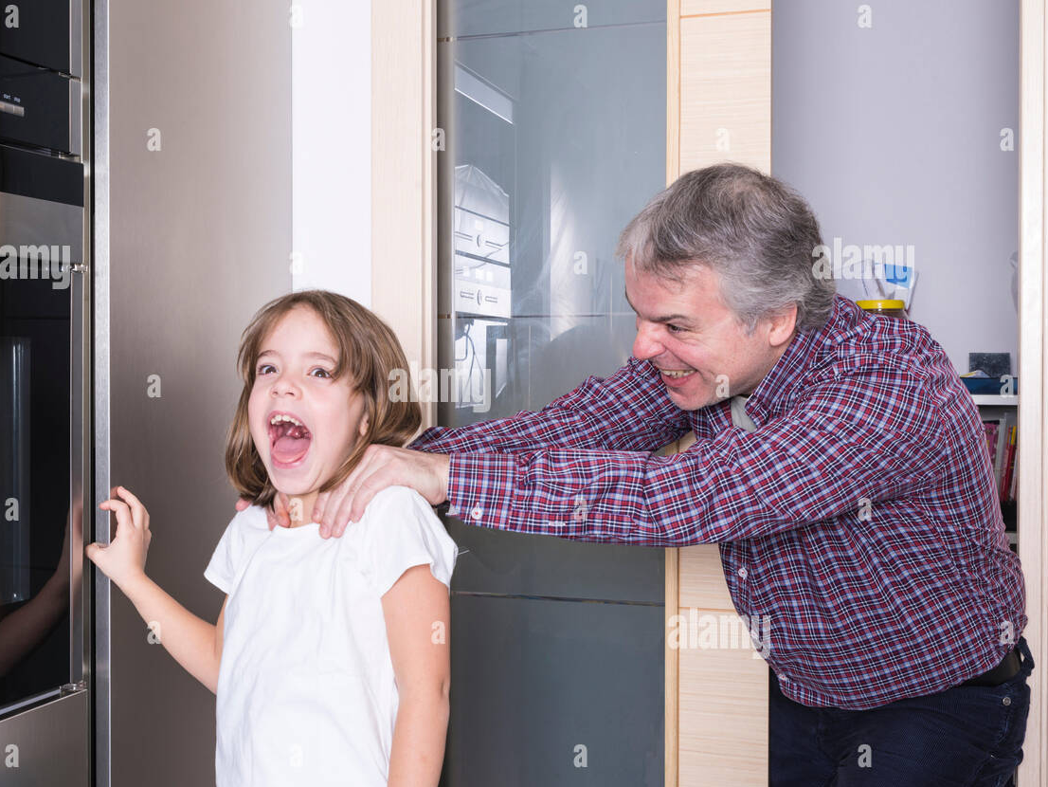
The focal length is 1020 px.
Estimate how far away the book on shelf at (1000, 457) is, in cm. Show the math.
Edges: (999, 416), (1013, 500)
Real span: about 21.4 cm
Span in pixels = sqrt((1013 - 999)^2 + (500 - 416)^2) = 85 px
Depth = focal length * real span / span in pixels = 1020 * 21.4 / 85 = 256.8 cm
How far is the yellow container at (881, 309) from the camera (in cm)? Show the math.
Edges: (856, 303), (906, 309)
Real span: about 13.1 cm
Span in pixels = sqrt((906 - 856)^2 + (309 - 303)^2) = 50 px
Depth = focal length * real span / span in pixels = 1020 * 13.1 / 50 = 267.2 cm
